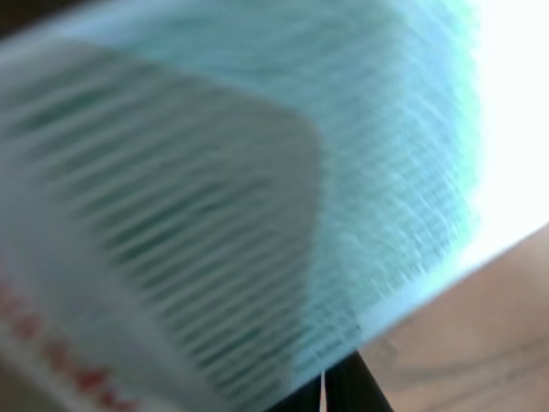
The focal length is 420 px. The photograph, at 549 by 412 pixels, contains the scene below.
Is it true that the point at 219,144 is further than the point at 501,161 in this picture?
No

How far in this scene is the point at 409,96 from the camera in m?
0.078

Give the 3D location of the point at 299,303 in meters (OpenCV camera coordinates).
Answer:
(0.005, 0.020, 0.087)

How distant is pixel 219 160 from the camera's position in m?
0.069

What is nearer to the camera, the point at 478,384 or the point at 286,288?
the point at 286,288

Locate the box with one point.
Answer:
(288, 171)

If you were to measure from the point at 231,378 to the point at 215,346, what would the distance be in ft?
0.033

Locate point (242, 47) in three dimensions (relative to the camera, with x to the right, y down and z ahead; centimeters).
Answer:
(-0.5, -2.4, 6.4)

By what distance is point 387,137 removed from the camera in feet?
0.261

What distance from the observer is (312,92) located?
71 millimetres

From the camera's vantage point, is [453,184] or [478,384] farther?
[478,384]

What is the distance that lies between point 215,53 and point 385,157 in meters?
0.038

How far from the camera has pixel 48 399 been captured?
7.9 cm

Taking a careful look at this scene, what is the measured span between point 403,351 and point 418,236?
3.7 centimetres

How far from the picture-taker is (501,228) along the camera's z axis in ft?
0.344

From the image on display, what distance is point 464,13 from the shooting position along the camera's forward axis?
0.075m

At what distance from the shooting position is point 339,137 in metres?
0.076

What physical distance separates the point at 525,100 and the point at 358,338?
0.220 feet
